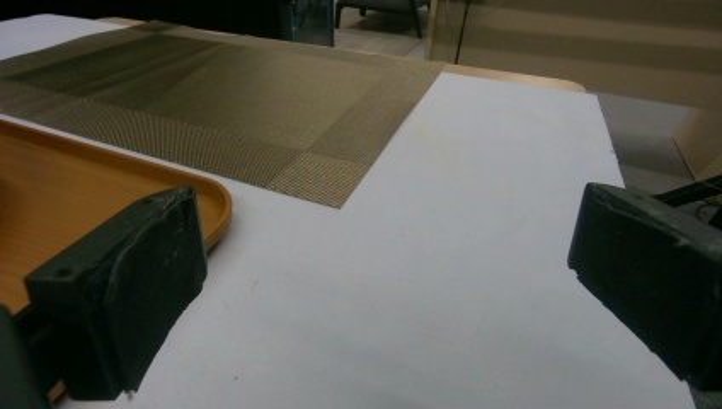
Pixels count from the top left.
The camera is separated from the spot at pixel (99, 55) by 43.8 centimeters.
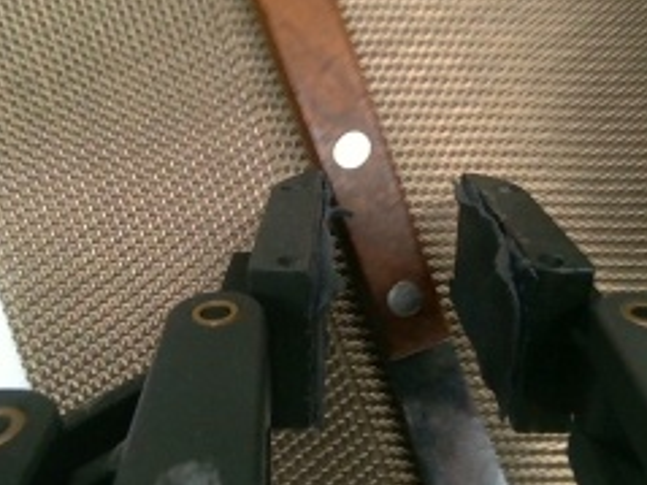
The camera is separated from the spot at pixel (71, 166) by 11.5 centimeters.
